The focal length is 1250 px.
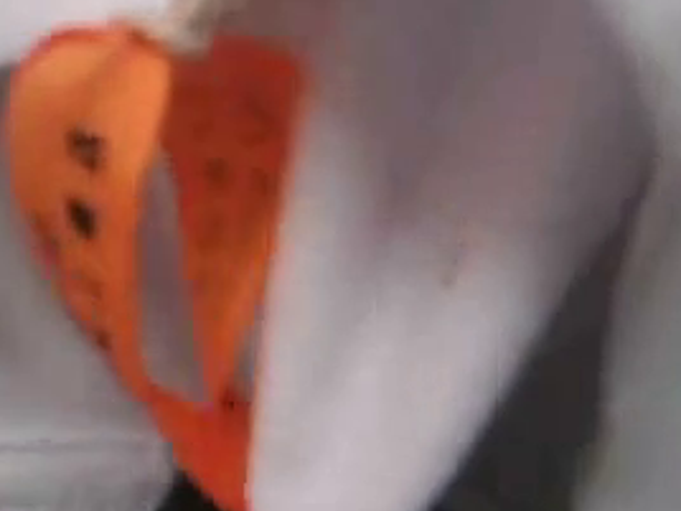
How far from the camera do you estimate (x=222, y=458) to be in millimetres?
103

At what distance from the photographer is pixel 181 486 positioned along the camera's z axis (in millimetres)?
103

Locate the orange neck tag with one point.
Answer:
(156, 227)

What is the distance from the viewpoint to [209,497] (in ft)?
0.327

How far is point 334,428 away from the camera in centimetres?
9.7
